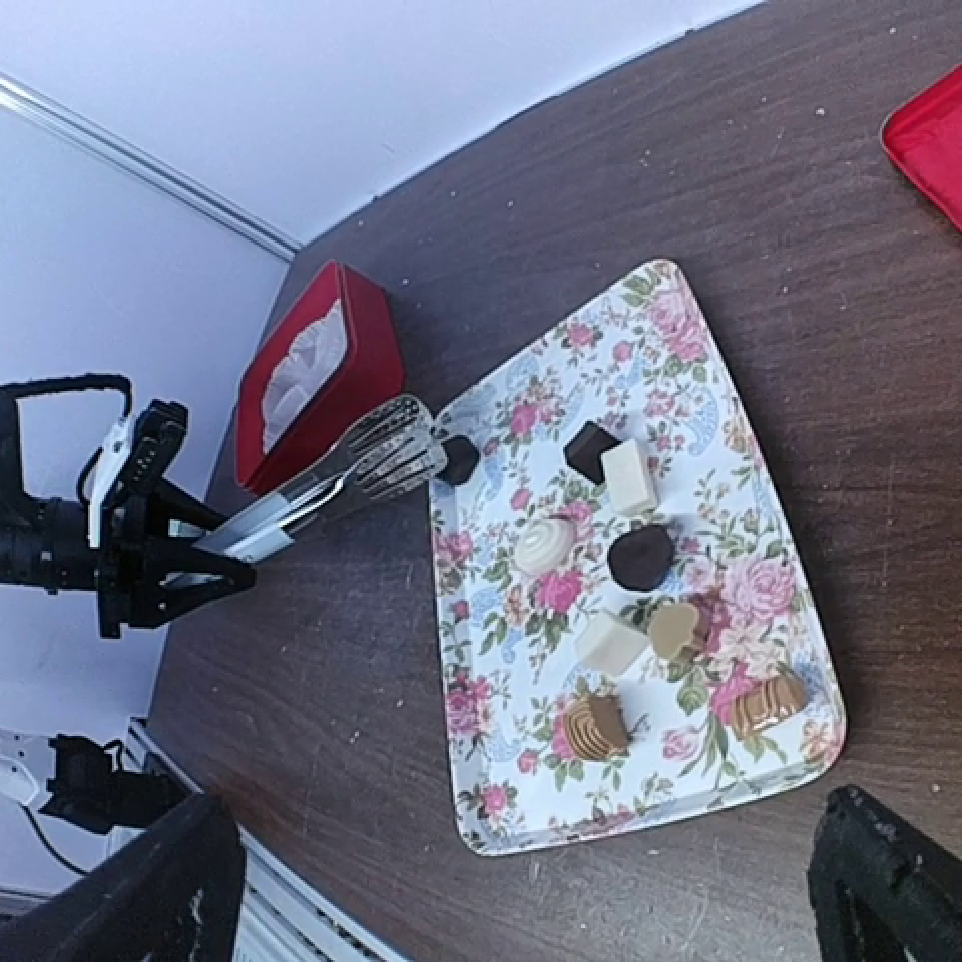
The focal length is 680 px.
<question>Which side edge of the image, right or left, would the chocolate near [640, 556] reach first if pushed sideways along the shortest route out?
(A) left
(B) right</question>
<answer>(B) right</answer>
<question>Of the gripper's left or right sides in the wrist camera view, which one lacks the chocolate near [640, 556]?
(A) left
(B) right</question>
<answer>(A) left</answer>
